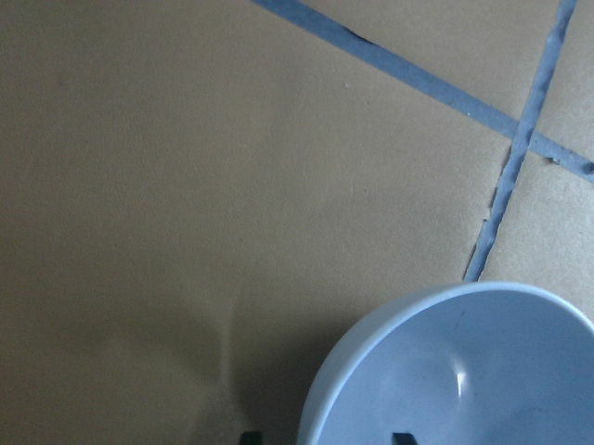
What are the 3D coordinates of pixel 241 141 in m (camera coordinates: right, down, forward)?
(-0.023, -0.035, 0.179)

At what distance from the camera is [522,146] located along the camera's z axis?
0.214 m

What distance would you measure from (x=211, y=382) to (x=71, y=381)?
0.053 metres

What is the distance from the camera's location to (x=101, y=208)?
0.167 m

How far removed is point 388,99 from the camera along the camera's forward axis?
0.640 ft

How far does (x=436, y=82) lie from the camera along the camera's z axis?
201 millimetres

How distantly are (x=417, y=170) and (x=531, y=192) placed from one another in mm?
65

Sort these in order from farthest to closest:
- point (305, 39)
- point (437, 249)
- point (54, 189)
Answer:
point (437, 249) > point (305, 39) > point (54, 189)

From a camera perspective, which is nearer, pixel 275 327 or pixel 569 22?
pixel 275 327

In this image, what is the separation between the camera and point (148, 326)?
173mm

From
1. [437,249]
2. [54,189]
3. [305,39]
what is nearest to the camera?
[54,189]

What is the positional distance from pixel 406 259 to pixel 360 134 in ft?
0.200

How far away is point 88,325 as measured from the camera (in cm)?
16.7

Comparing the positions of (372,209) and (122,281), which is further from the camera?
(372,209)

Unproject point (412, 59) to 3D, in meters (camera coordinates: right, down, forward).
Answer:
(0.053, -0.076, 0.197)

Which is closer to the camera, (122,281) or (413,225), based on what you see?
(122,281)

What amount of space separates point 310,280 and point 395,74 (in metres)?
0.101

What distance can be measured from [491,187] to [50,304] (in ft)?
0.657

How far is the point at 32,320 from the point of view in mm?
162

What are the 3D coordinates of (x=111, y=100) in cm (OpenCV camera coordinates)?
(-7.1, -4.8, 16.6)

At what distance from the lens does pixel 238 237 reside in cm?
18.0

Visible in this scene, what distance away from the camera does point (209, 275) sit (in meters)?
0.178

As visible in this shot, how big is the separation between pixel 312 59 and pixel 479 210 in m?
0.107
